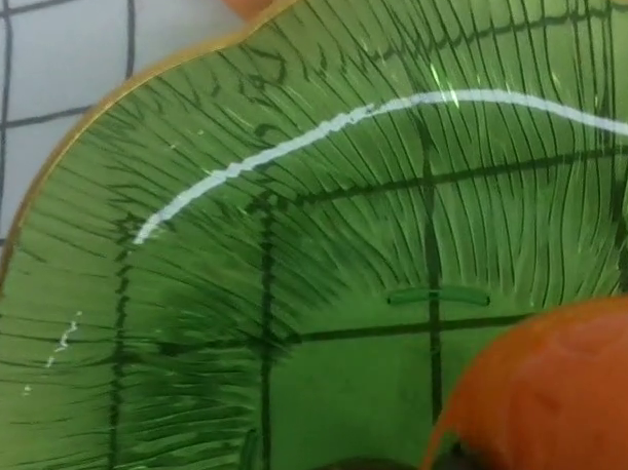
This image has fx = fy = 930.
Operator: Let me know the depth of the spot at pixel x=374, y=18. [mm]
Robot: ~231 mm
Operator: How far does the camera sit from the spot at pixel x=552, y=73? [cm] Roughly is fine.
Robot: ~22 cm
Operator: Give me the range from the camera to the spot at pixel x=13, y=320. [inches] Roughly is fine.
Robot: ~10 in
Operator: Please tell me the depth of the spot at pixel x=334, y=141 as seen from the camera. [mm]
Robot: ~248 mm
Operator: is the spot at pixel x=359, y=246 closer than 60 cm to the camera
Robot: yes
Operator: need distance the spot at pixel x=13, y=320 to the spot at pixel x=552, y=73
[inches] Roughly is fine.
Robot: ~6 in
